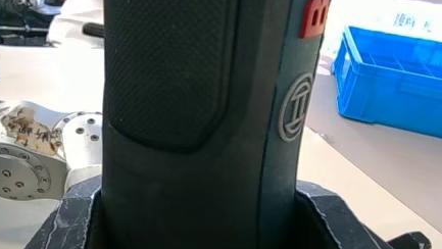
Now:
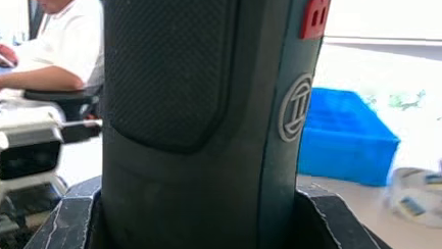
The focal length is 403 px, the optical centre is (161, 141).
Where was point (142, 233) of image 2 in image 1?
on the gripper
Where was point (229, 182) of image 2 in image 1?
on the gripper
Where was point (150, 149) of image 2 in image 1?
on the gripper
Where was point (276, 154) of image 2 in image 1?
on the gripper
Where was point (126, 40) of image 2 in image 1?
on the gripper
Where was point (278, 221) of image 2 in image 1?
on the gripper
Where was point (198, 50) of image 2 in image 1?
on the gripper
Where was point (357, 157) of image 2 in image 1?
out of view
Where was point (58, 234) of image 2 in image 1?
on the gripper
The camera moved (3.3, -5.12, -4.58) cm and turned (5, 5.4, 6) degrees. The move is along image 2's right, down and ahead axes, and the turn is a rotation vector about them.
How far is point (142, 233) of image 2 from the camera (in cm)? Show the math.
Match in image 1: it moves with the camera, so can't triangulate
Depth ≈ 7.1 cm
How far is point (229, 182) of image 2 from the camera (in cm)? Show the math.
Match in image 1: it moves with the camera, so can't triangulate
Depth ≈ 6.3 cm
